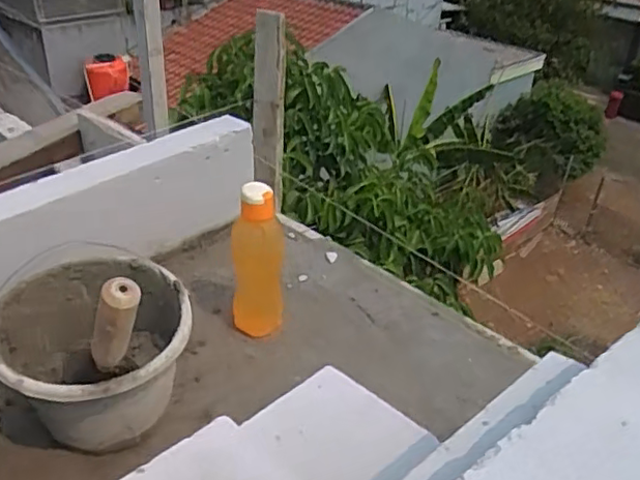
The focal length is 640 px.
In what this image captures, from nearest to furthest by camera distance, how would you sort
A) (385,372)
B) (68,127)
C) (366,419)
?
(366,419), (385,372), (68,127)

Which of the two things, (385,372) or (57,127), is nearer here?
(385,372)

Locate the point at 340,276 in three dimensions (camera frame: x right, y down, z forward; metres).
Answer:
(0.036, 0.066, 1.155)

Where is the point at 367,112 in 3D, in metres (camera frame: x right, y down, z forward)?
(0.203, -0.551, 2.765)

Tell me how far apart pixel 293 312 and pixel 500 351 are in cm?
33.9

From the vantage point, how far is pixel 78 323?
861 mm

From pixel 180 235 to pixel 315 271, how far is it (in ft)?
0.858

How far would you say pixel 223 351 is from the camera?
0.995 m

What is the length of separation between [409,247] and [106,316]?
2428 mm

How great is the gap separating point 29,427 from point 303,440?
375 mm

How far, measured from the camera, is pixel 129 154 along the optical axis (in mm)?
1085

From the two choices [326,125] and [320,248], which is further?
[326,125]

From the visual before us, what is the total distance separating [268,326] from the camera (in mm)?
1051

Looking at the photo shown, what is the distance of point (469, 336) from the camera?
103.3 cm

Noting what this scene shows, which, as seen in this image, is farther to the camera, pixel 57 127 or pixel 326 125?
pixel 326 125

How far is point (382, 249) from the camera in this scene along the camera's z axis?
2885mm

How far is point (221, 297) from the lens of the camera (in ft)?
3.604

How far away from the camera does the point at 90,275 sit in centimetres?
88.7

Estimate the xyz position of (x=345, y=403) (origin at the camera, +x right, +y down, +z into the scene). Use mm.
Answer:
(32, 205, 802)

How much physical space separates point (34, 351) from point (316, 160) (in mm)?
2011

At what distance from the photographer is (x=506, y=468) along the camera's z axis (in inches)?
17.94

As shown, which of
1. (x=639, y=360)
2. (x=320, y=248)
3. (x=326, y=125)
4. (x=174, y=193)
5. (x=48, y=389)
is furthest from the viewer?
(x=326, y=125)

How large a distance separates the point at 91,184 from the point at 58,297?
22.4 centimetres
